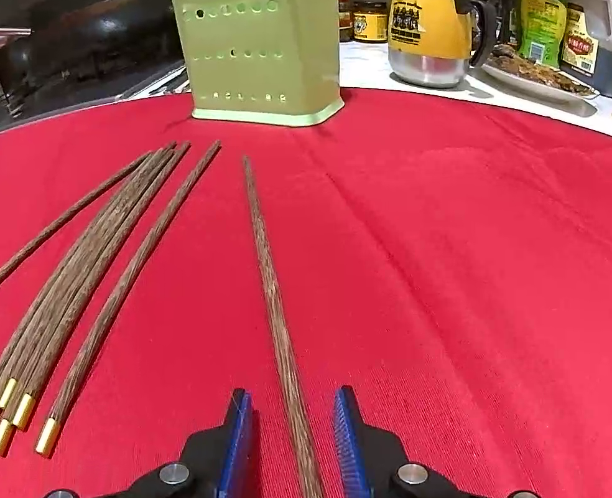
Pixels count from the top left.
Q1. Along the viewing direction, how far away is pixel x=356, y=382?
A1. 5.3 inches.

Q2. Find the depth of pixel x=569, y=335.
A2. 5.6 inches.

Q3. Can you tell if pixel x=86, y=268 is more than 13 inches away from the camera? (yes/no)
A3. No.

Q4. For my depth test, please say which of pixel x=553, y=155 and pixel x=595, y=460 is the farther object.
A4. Pixel x=553, y=155.

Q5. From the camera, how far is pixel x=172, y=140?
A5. 12.3 inches.

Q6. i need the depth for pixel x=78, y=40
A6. 19.6 inches.

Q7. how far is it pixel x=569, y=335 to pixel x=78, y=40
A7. 28.7 inches.

